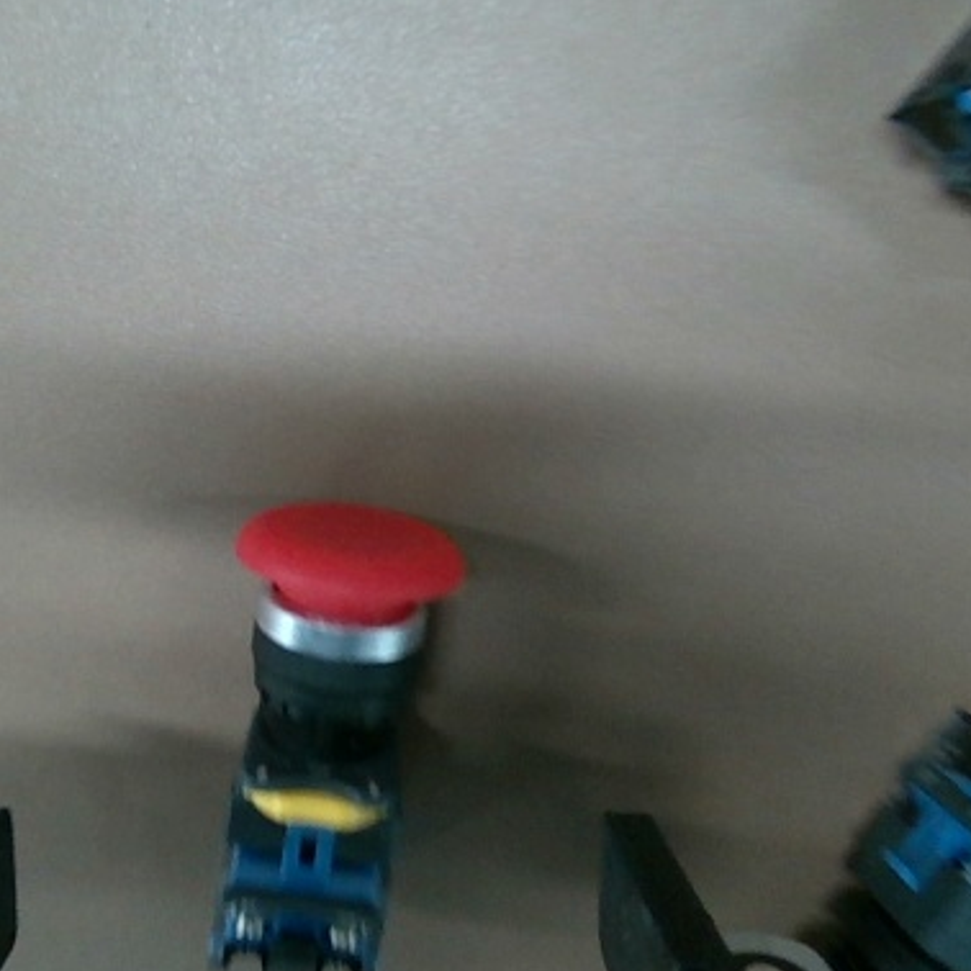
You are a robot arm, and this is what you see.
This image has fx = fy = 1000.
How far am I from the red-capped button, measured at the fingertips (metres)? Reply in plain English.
Around 0.045 metres to the red-capped button.
